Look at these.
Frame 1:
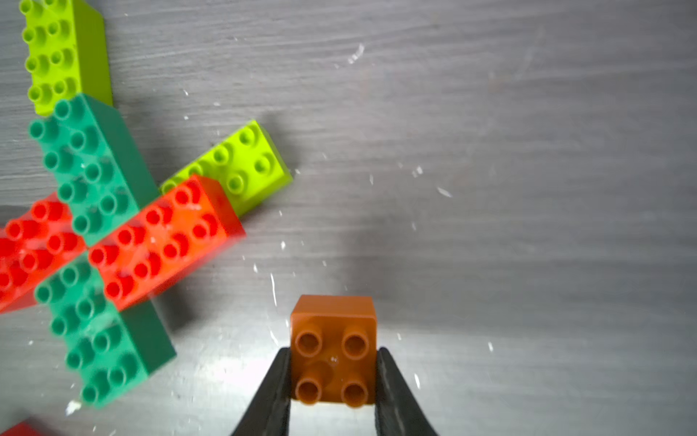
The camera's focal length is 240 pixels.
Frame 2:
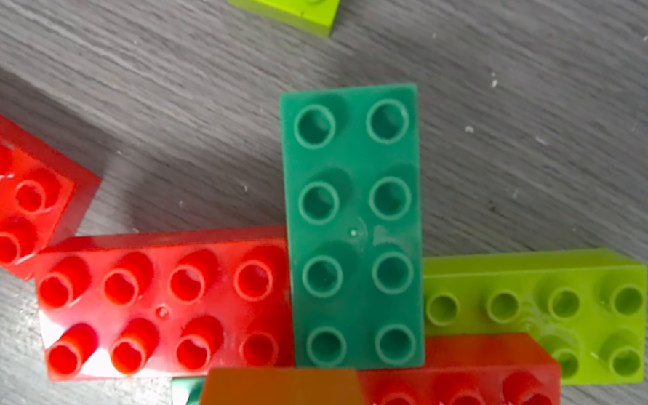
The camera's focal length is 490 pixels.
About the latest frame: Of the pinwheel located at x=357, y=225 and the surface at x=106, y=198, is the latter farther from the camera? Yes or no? yes
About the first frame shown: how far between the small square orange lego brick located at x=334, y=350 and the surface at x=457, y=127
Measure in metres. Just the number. 0.123
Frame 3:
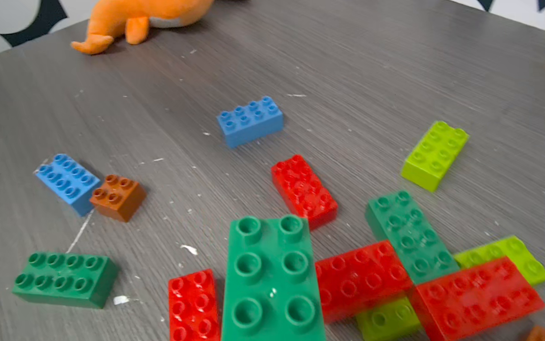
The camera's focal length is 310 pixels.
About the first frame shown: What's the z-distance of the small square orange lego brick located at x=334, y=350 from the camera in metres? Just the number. 0.081
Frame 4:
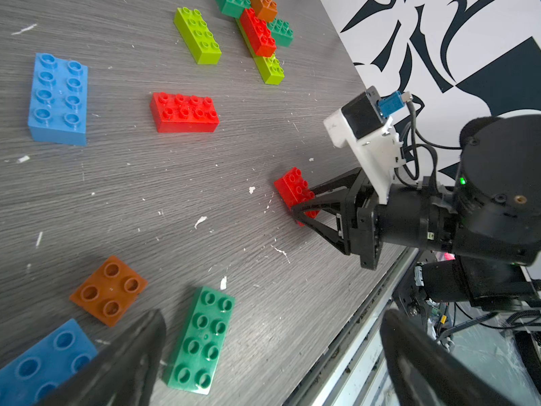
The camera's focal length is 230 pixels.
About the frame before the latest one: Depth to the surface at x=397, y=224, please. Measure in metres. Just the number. 0.207
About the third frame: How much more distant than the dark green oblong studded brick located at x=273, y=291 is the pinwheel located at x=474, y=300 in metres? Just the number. 0.079
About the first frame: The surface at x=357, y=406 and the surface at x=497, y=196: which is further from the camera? surface at x=497, y=196
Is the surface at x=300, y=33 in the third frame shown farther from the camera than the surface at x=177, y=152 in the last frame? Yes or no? yes
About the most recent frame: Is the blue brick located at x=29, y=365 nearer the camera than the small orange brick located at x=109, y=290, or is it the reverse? blue brick
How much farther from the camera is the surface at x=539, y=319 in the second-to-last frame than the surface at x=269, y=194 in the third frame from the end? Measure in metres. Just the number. 0.041
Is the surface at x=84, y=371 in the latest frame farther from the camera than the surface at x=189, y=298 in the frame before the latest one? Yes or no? no
